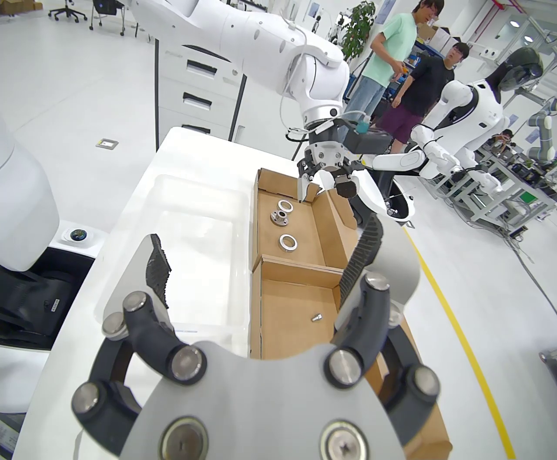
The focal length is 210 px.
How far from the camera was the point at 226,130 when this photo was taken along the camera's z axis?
1063 millimetres

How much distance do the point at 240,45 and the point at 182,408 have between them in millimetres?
497

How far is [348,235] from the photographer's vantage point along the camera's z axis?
789mm

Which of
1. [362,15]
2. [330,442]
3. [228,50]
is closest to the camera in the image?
[330,442]

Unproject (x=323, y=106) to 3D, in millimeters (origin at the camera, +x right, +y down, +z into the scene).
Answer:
(101, -212, 379)

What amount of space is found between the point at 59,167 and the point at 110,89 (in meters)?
1.433

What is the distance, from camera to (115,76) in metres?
2.456

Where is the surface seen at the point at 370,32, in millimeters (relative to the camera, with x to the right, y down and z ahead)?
(2190, -4043, 4195)

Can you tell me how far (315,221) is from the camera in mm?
662

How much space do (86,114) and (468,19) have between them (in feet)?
23.206

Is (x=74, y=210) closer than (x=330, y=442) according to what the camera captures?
No

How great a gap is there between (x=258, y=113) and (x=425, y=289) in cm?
192.1

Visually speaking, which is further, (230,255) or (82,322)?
(230,255)

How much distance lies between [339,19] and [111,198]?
20.221 ft

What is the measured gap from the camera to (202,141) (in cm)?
73.9

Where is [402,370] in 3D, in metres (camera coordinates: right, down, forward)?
(0.046, 0.050, 0.067)

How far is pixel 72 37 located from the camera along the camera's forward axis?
286.8 centimetres

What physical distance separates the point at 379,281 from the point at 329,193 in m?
0.651

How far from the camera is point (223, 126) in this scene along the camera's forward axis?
104.6cm

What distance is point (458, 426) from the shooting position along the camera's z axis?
41.14 inches

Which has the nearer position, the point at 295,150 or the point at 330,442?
the point at 330,442

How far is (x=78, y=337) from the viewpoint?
292mm

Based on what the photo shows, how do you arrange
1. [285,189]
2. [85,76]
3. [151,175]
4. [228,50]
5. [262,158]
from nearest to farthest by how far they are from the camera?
1. [228,50]
2. [151,175]
3. [285,189]
4. [262,158]
5. [85,76]
